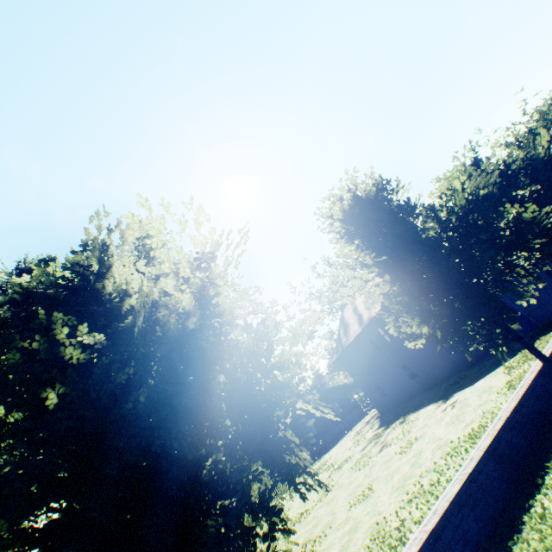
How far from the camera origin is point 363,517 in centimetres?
957

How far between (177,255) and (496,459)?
25.7ft

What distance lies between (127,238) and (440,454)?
1191 cm

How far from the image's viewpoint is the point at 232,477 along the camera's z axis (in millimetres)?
2646

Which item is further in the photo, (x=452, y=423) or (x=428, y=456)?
(x=452, y=423)

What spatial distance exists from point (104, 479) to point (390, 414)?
2663 centimetres

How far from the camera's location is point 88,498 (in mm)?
2865

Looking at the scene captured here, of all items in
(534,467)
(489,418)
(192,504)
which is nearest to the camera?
(192,504)

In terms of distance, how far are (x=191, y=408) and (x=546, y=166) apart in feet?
41.7

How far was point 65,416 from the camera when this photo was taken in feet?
7.73

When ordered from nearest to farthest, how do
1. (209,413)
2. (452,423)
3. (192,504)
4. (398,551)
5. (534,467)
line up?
(209,413) → (192,504) → (534,467) → (398,551) → (452,423)

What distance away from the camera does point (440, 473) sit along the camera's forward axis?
27.5 feet

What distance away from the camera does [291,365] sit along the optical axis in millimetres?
3576

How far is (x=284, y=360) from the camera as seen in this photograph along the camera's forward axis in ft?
9.14

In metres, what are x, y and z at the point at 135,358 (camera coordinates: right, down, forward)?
(-1.94, 1.14, 3.82)

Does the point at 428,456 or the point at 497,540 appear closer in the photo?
the point at 497,540

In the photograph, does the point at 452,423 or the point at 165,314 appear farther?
the point at 452,423

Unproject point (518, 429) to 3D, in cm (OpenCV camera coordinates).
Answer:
(581, 366, 660)

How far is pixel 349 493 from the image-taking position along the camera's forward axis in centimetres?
1280

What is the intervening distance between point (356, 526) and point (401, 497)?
74.7 inches

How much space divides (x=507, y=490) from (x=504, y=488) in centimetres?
6

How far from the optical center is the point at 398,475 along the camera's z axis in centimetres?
1070

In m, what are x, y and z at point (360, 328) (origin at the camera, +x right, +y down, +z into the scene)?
(8.29, 5.09, 26.94)
